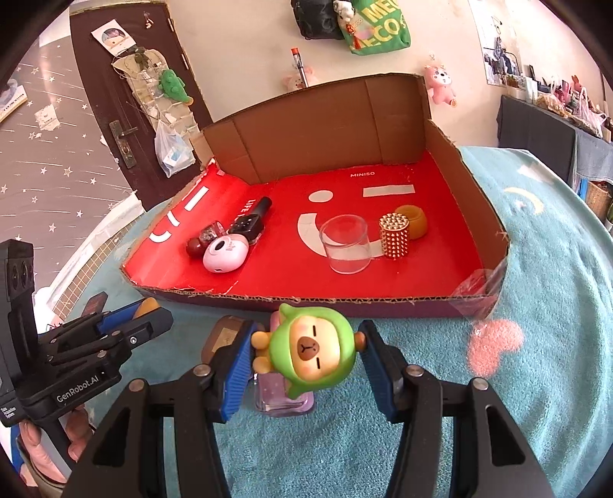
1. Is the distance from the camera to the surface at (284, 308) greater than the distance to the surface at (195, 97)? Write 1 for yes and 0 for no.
0
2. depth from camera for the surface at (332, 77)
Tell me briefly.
Estimated at 98.1 cm.
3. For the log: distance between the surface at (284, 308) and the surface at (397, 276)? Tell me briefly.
They're about 10.7 cm apart.
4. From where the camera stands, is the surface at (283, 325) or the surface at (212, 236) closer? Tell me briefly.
I'd say the surface at (283, 325).
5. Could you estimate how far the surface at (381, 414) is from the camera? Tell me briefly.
Roughly 11.4 cm.
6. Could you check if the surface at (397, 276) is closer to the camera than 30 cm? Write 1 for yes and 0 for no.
1
